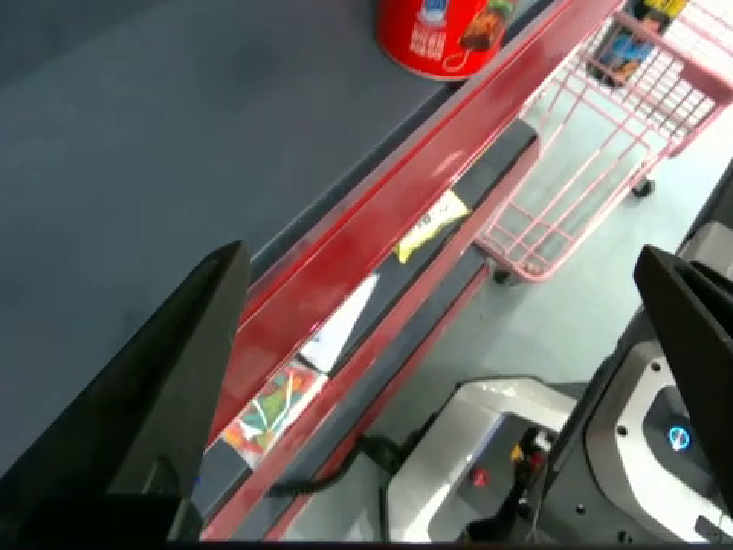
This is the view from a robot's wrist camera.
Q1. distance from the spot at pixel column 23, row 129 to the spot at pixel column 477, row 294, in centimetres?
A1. Around 107cm.

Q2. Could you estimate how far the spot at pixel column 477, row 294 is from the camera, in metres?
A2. 1.20m, roughly.

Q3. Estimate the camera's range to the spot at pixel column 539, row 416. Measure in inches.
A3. The camera is 36in from the spot at pixel column 539, row 416.

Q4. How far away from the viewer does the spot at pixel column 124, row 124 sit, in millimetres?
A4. The camera is 223mm from the spot at pixel column 124, row 124.

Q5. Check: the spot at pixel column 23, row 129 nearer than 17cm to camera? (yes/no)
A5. no

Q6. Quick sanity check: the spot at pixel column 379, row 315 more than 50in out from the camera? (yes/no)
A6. no

